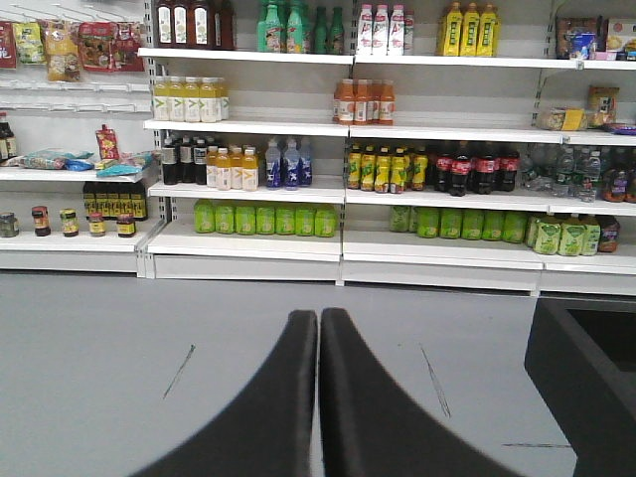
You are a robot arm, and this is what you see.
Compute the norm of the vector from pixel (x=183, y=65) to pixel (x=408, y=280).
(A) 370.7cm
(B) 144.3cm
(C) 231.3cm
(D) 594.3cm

B

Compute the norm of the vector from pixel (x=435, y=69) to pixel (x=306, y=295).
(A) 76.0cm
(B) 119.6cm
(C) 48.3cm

B

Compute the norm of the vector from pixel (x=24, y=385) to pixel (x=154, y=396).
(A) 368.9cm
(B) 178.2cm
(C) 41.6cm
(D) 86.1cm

C

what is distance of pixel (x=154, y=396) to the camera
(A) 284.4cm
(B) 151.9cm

B

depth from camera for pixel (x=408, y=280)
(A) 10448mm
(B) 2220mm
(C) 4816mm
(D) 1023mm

B

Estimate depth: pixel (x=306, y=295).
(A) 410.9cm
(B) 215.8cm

B

